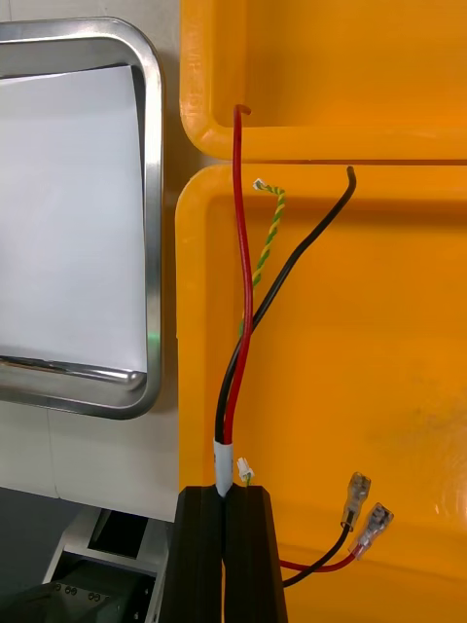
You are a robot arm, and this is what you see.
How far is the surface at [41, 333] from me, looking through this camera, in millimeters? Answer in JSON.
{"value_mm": 313}
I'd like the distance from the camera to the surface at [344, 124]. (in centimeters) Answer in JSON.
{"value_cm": 23}
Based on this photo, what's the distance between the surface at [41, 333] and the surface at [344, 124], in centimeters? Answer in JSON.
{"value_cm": 27}
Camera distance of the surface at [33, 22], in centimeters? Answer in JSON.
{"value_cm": 23}
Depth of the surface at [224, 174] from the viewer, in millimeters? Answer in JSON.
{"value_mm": 190}
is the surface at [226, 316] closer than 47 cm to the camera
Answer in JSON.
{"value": true}
